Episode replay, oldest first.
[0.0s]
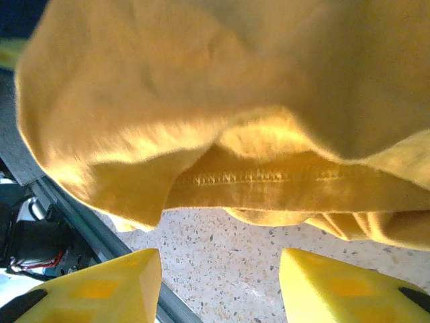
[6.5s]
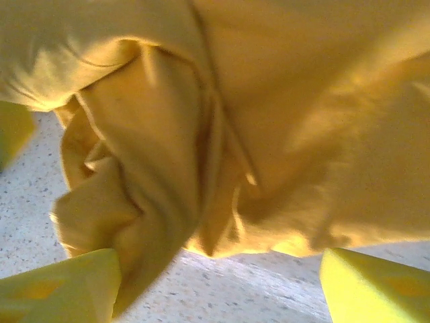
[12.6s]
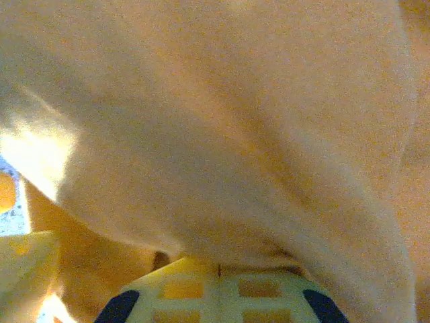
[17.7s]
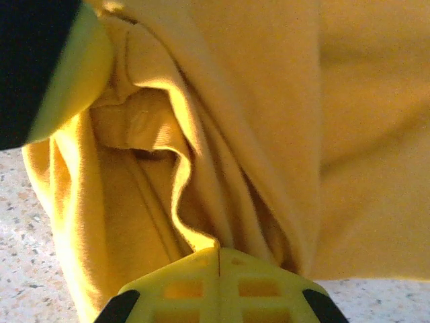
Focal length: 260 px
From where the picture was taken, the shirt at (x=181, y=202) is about 10.3 cm away.
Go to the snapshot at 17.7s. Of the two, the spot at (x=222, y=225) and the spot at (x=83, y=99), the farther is the spot at (x=222, y=225).
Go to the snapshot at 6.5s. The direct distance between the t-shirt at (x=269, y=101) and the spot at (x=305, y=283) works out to 13.7 cm.
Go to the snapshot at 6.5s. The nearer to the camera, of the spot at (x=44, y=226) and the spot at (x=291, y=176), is the spot at (x=291, y=176).
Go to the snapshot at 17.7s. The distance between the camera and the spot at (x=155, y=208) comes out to 11.7 cm.
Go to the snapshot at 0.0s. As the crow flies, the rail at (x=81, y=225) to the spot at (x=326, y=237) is 36.3 cm.
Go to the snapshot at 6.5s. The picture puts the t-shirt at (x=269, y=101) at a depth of 18.6 cm.
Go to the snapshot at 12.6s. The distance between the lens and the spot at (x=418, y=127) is 9.6 cm.
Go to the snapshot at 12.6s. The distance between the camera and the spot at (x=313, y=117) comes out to 8.5 cm.
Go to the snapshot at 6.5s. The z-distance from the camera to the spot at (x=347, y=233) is 17.1 cm.
